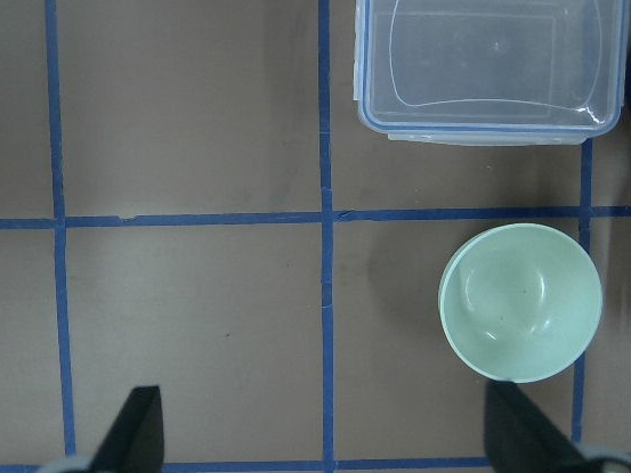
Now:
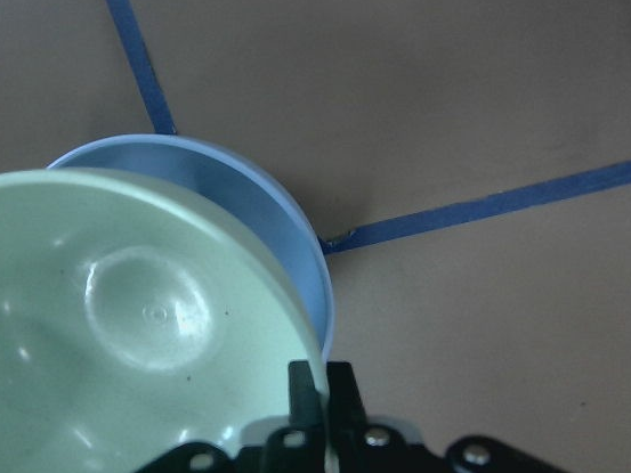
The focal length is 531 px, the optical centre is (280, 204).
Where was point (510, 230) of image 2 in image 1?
[209, 234]
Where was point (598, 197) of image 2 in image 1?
[249, 228]
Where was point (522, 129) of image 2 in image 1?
[222, 187]
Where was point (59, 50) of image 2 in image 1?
[14, 88]
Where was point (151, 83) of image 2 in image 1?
[56, 117]
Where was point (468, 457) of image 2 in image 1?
on the gripper
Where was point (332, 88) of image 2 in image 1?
[143, 145]
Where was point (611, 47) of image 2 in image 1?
[263, 162]
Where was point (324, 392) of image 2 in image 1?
on the gripper
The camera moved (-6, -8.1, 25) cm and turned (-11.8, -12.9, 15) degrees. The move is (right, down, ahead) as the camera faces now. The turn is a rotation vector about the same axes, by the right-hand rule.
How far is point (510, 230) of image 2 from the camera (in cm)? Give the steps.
Same point in image 1: (209, 234)
Lens distortion: small
Corrected for the turn = (209, 234) rotated by (11.8, 12.9, -15) degrees = (324, 127)
Parallax in x = 324 - 510 = -186 px
Pixels from centre = 324 - 280 = 44 px
Depth = (focal length * move right - pixels from centre * move ahead) / parallax = (531 * (-6) - 44 * 25) / (-186) = (-3186 - 1100) / (-186) = -4286 / (-186) = 23.0 cm
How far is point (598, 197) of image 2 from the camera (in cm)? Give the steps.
Same point in image 1: (249, 228)
Lens distortion: small
Corrected for the turn = (249, 228) rotated by (11.8, 12.9, -15) degrees = (362, 110)
Parallax in x = 362 - 598 = -236 px
Pixels from centre = 362 - 280 = 82 px
Depth = (focal length * move right - pixels from centre * move ahead) / parallax = (531 * (-6) - 82 * 25) / (-236) = (-3186 - 2050) / (-236) = -5236 / (-236) = 22.2 cm
